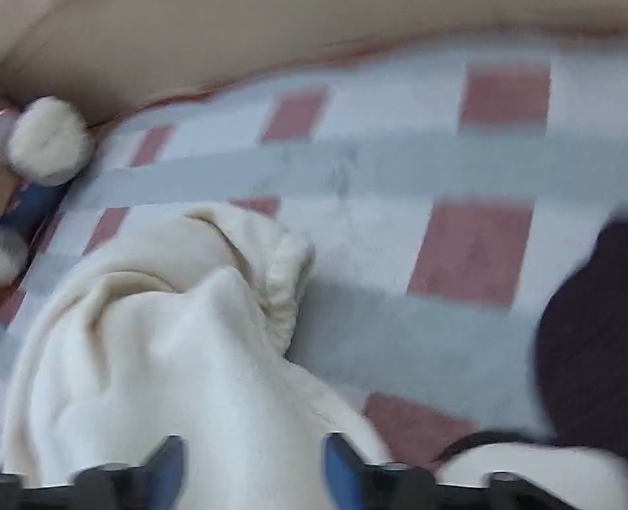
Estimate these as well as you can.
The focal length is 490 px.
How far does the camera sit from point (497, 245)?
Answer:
25.9 cm
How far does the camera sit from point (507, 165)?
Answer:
28.1 cm
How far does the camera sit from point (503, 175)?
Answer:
27.9 cm
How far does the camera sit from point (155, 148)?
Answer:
55.6 cm
